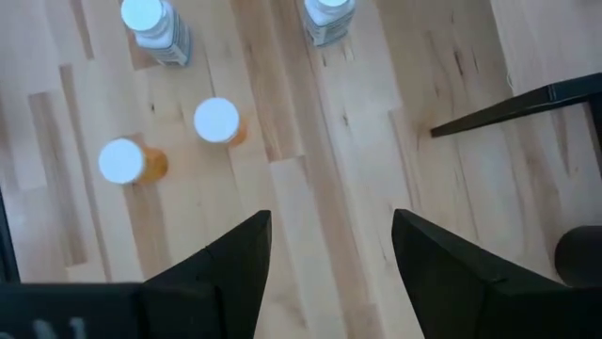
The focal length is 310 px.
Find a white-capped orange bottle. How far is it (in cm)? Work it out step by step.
Pixel: (133, 163)
Edge pixels: (99, 161), (166, 161)
Size in the image = 166 - 99 = 67 px
Physical size: about 7.0 cm
Depth = focal length * physical size / size in the image = 310 * 7.0 / 67 = 32.4 cm
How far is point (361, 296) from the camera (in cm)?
36.6
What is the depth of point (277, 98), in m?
0.370
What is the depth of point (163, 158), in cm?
35.6
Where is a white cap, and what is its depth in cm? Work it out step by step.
Pixel: (216, 114)
Edge pixels: (194, 120), (239, 120)
Size in the image = 239 - 194 = 45 px
Physical size: about 4.5 cm
Depth = focal length * physical size / size in the image = 310 * 4.5 / 45 = 31.0 cm
